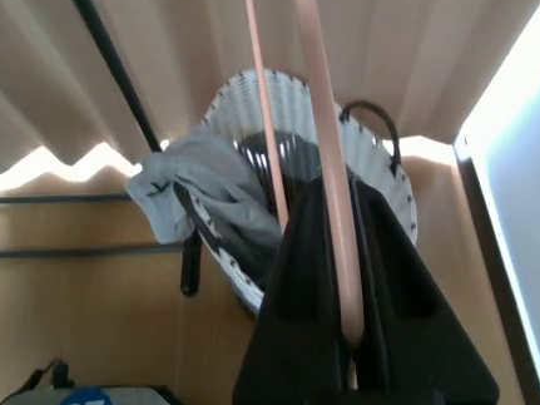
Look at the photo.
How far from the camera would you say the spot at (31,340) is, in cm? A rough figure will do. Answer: The camera is 99 cm from the spot at (31,340).
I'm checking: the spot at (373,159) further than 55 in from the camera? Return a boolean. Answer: false
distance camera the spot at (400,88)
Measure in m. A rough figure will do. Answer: The depth is 1.01 m.
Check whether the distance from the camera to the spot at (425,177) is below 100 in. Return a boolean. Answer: true
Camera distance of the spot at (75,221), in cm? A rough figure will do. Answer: Looks like 110 cm.
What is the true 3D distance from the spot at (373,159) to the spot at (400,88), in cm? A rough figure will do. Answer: Close to 43 cm.
